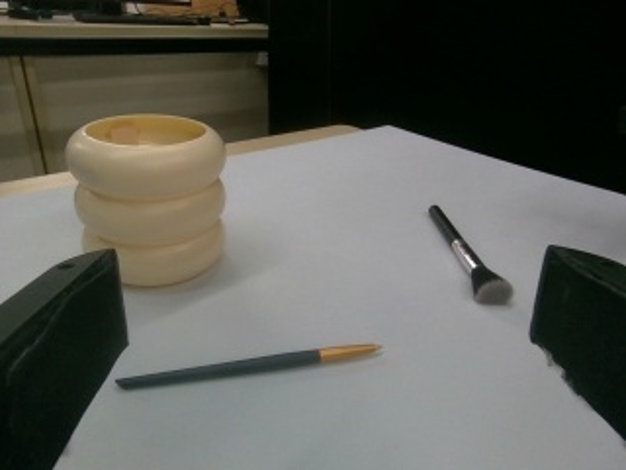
**Depth-wise, which is further back, the spot at x=441, y=314 or the spot at x=208, y=79?**
the spot at x=208, y=79

**For the log: distance between the spot at x=55, y=386 and the spot at x=511, y=392? No need to be exact.**
24 cm

**How far back from the lens is the spot at x=32, y=155? No need to be exact.**
132 cm

**what depth is the spot at x=511, y=392 at
No need to be exact.**
24 cm

**Report the depth value at the spot at x=390, y=431. No need to be exact.**
21 cm

